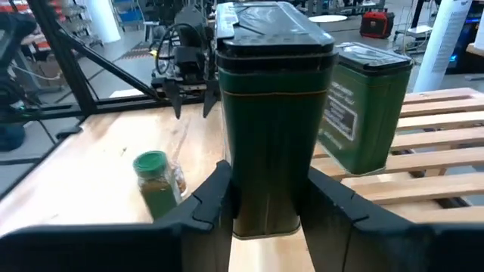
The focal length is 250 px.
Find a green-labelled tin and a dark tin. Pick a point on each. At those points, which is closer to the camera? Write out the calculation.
Green-labelled tin: pixel (363, 114), depth ≈ 16.3 cm
Dark tin: pixel (273, 114), depth ≈ 7.0 cm
Depths: 7.0 < 16.3
Closer: dark tin
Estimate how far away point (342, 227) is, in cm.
6.4
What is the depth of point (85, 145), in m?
0.630
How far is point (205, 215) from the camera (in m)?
0.062
